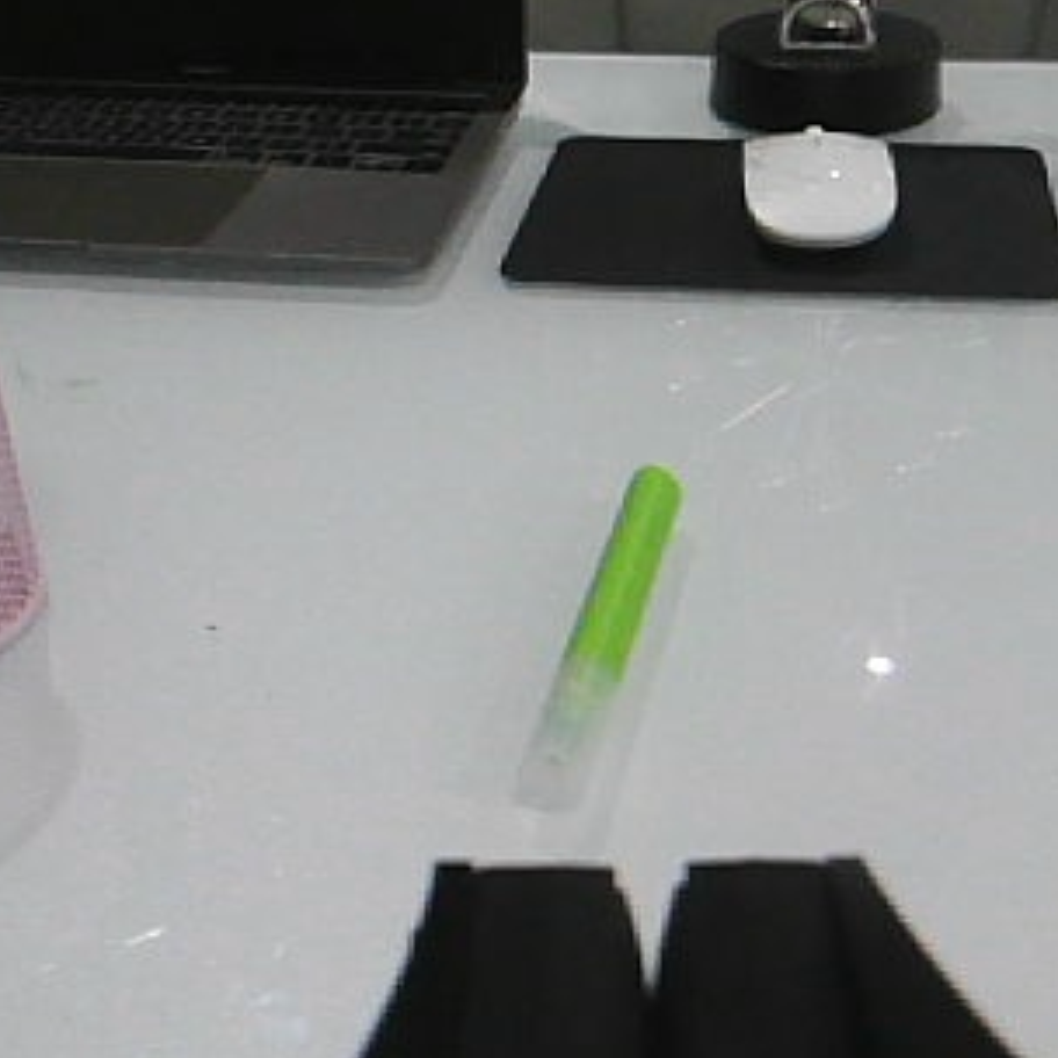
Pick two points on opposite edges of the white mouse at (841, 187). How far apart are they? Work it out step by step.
Real span: about 5.8 cm
Opposite edges: (743, 187), (899, 187)
Span in the image = 899 - 743 = 156 px
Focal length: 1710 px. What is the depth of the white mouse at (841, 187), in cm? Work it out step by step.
Distance from the camera = focal length * real span / span in the image = 1710 * 5.8 / 156 = 63.6 cm
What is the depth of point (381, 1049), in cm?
9.4
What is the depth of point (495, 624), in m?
0.437
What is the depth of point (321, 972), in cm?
33.5
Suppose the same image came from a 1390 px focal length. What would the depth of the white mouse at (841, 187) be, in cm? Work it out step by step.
Distance from the camera = focal length * real span / span in the image = 1390 * 5.8 / 156 = 51.7 cm
